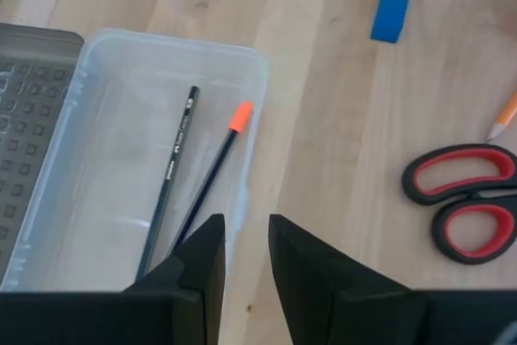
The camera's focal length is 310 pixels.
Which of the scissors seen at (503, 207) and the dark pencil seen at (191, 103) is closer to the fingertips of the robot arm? the dark pencil
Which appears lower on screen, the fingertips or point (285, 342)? point (285, 342)
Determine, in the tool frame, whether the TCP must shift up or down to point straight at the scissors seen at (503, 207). down
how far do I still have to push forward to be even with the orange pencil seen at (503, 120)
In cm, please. 11 cm
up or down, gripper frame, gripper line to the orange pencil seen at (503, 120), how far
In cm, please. up by 2 cm
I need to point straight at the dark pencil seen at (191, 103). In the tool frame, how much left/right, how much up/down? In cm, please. left by 3 cm, up by 3 cm
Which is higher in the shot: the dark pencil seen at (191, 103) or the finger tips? the dark pencil seen at (191, 103)
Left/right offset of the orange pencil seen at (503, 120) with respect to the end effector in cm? right by 18 cm
